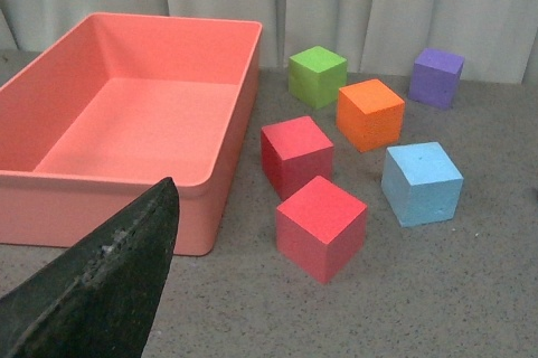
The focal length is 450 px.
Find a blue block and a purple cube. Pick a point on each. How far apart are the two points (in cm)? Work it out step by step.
Blue block: pixel (422, 182), depth ~ 43.3 cm
Purple cube: pixel (436, 68), depth ~ 62.9 cm
Difference across the image ~ 14.6 cm
Depth difference = 62.9 - 43.3 = 19.6 cm
Distance = sqrt(difference across the image**2 + depth difference**2) = sqrt(14.6**2 + 19.6**2) = 24.4 cm
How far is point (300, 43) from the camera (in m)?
0.703
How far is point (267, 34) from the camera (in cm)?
70.8
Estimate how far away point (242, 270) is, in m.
0.409
